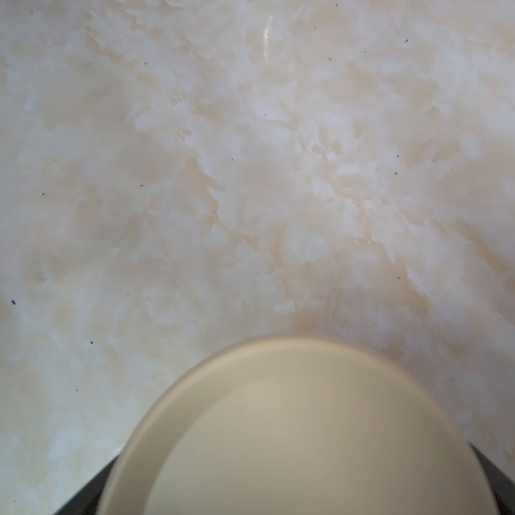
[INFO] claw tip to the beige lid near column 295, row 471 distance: 34 mm
